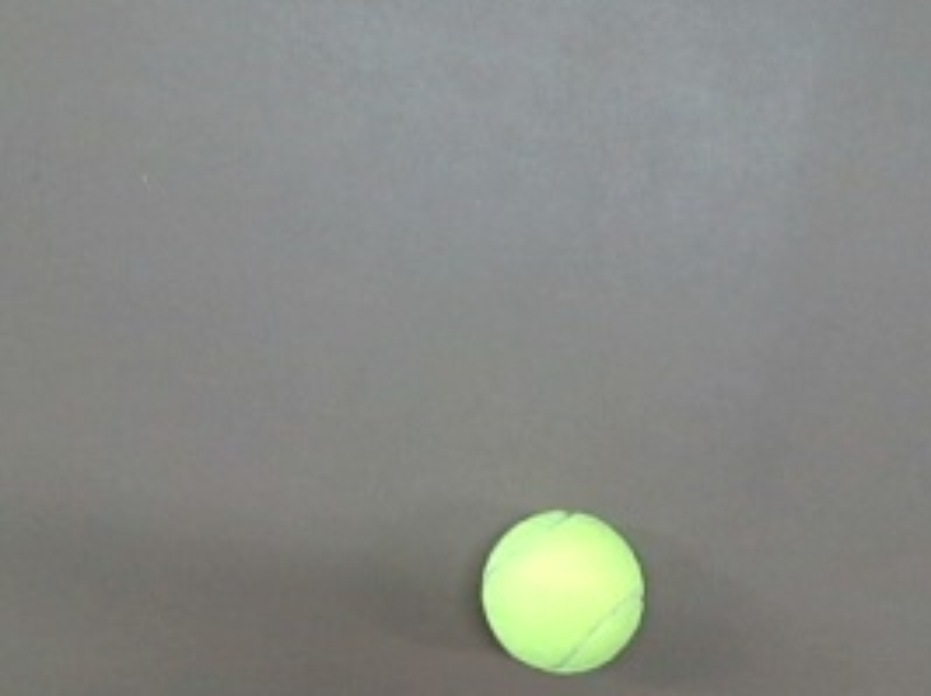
- Width of the ball please. Measure in millimetres.
- I'd estimate 66 mm.
- Estimate the distance from the camera to the ball. Measure in millimetres.
- Estimated at 536 mm.
